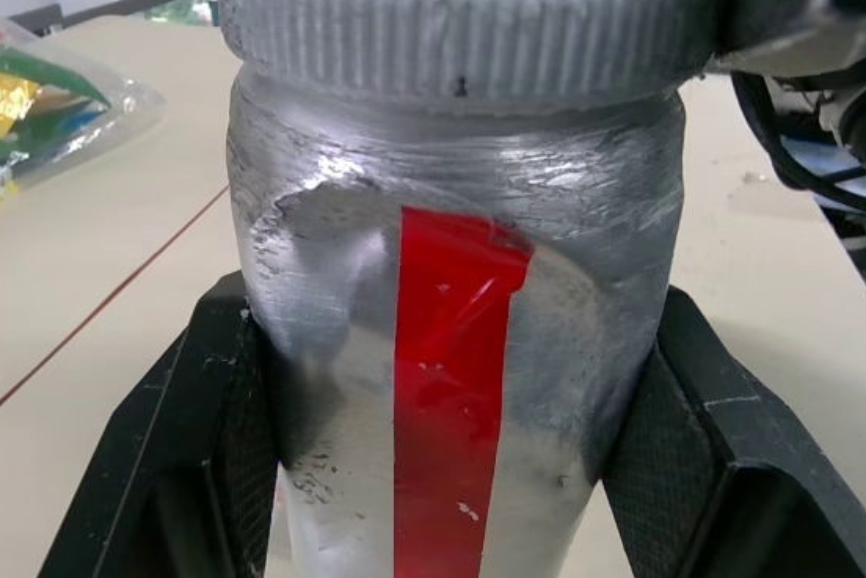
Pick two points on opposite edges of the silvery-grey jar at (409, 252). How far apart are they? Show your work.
Real size ~ 4.6 cm
Opposite edges: (240, 252), (672, 252)
Apparent size = 672 - 240 = 432 px
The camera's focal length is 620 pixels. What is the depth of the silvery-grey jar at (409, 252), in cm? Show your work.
Depth = focal length * real size / apparent size = 620 * 4.6 / 432 = 6.6 cm
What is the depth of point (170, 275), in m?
0.317
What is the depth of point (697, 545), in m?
0.061
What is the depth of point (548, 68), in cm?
5.1
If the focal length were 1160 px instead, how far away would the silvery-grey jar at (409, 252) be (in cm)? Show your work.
Depth = focal length * real size / apparent size = 1160 * 4.6 / 432 = 12.4 cm
